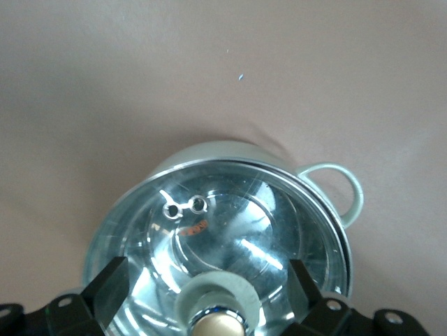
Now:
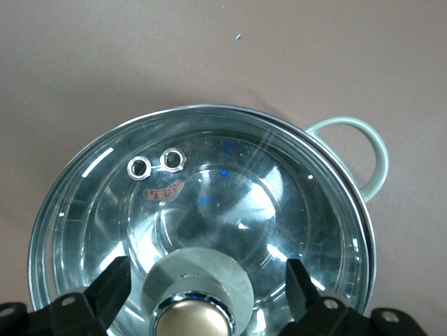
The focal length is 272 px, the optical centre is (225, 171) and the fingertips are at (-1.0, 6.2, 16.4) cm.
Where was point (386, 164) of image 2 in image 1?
[362, 199]
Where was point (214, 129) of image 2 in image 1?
[223, 171]
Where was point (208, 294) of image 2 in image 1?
[228, 307]
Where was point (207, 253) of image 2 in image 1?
[225, 275]
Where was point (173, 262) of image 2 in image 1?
[201, 282]
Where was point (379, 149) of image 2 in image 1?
[357, 189]
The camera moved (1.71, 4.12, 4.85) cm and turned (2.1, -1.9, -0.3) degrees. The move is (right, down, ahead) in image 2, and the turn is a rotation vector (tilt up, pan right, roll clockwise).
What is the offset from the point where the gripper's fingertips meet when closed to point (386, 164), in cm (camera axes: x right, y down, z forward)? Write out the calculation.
Same point in image 1: (362, 199)
Lens distortion: small
Corrected for the turn = (362, 199) rotated by (-2.1, 1.9, 0.3) degrees = (374, 210)
Disparity in y = 210 − 164 = 46 px
Pixels from centre = 210 − 171 = 39 px
Depth = (focal length × move down − pixels from centre × move ahead) ÷ disparity = (272 × 4.12 − 39 × 4.85) ÷ 46 = (1120.64 − 189.15) ÷ 46 = 931.49 ÷ 46 = 20.2 cm
Right of the camera = (x − centre x) × depth ÷ focal length = (386 − 225) × 20.2 ÷ 272 = 12.0 cm
Down from the camera = (y − centre y) × depth ÷ focal length = (164 − 171) × 20.2 ÷ 272 = -0.5 cm
Offset = (right, down, depth) − fingertips = (12.0, -0.5, 20.2) − (-1.0, 6.2, 16.4) = (13.0, -6.7, 3.8) cm
Is that point where the fingertips would close? no
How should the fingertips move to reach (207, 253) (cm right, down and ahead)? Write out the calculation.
Same point in image 1: (225, 275)
Lens distortion: small
Corrected for the turn = (225, 275) rotated by (-2.1, 1.9, 0.3) degrees = (234, 287)
Disparity in y = 287 − 253 = 34 px
Pixels from centre = 287 − 171 = 116 px
Depth = (focal length × move down − pixels from centre × move ahead) ÷ disparity = (272 × 4.12 − 116 × 4.85) ÷ 34 = (1120.64 − 562.6) ÷ 34 = 558.04 ÷ 34 = 16.4 cm
Right of the camera = (x − centre x) × depth ÷ focal length = (207 − 225) × 16.4 ÷ 272 = -1.1 cm
Down from the camera = (y − centre y) × depth ÷ focal length = (253 − 171) × 16.4 ÷ 272 = 4.9 cm
Offset = (right, down, depth) − fingertips = (-1.1, 4.9, 16.4) − (-1.0, 6.2, 16.4) = (-0.1, -1.3, 0.0) cm
Is that point where the fingertips would close? maybe
